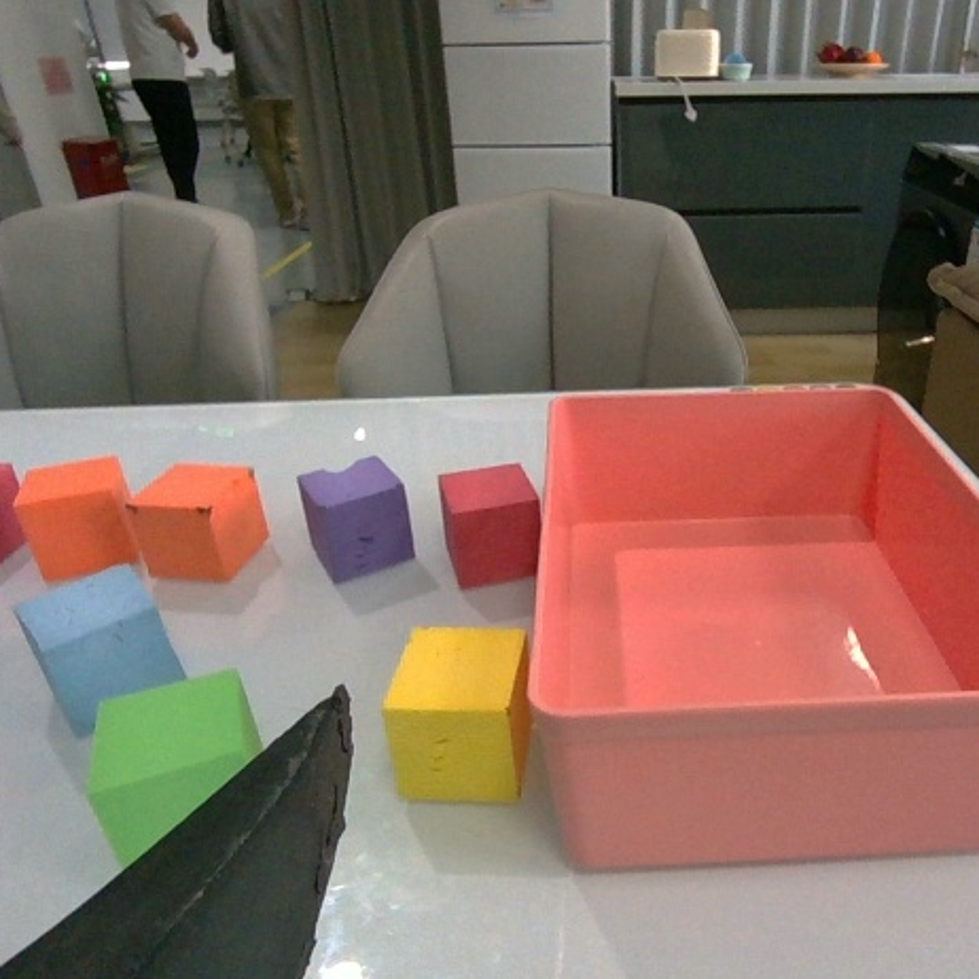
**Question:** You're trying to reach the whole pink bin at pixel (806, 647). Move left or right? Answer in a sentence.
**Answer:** Aligning the TCP with the whole pink bin at pixel (806, 647) requires a shift to the right.

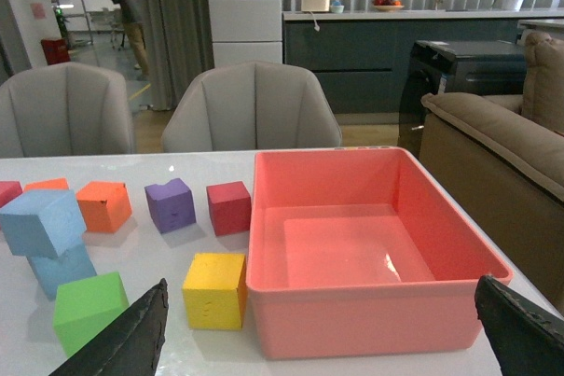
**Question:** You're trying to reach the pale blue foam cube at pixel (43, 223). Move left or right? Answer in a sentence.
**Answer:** Aligning the TCP with the pale blue foam cube at pixel (43, 223) requires a shift to the left.

